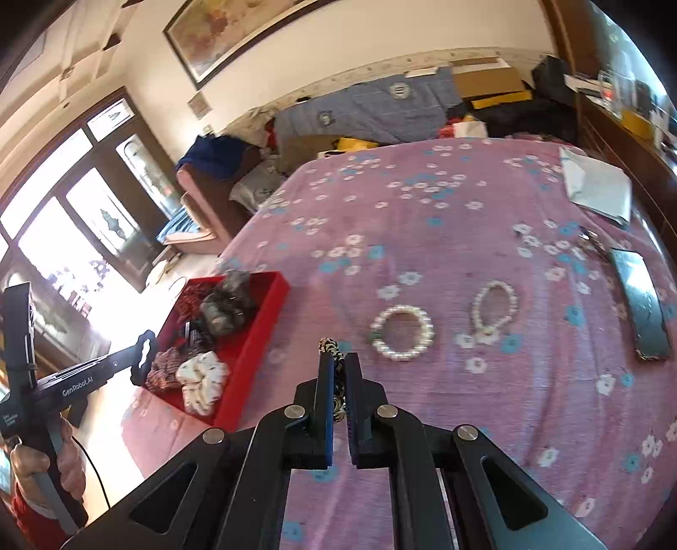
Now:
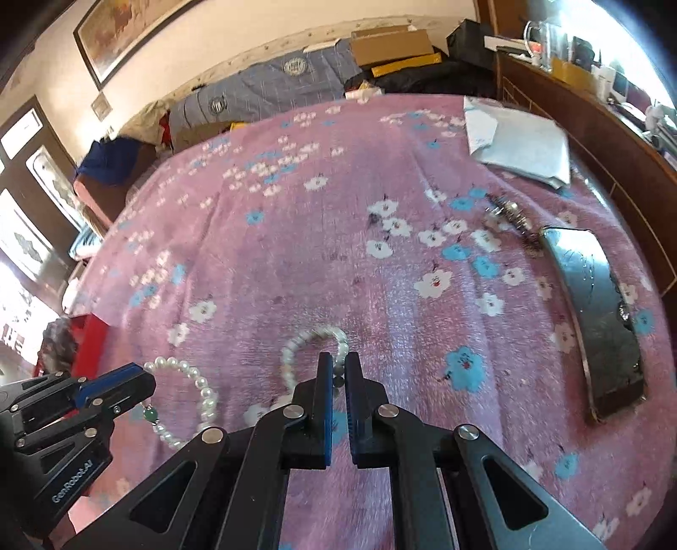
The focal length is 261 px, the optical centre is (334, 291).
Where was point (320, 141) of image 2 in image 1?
[465, 173]
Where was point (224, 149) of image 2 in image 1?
[376, 164]
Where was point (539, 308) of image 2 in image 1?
[608, 293]
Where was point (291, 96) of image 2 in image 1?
[398, 119]
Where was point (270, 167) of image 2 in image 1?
[432, 187]
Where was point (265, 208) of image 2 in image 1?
[441, 217]
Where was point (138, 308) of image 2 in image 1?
[333, 274]
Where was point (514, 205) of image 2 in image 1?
[595, 235]
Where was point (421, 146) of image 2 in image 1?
[537, 187]
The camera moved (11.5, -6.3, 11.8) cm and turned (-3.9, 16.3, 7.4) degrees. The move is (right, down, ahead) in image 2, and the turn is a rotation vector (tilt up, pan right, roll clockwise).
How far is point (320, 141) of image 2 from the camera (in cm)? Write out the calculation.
In image 1: (465, 173)
Lens distortion: too large to triangulate
Depth ≈ 33.3 cm
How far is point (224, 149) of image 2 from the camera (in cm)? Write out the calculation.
In image 1: (376, 164)
Lens distortion: too large to triangulate
Depth ≈ 42.9 cm
